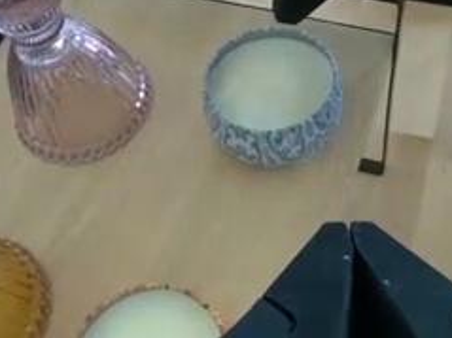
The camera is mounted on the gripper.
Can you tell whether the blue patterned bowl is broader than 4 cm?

yep

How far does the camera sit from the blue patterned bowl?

approx. 27.2 cm

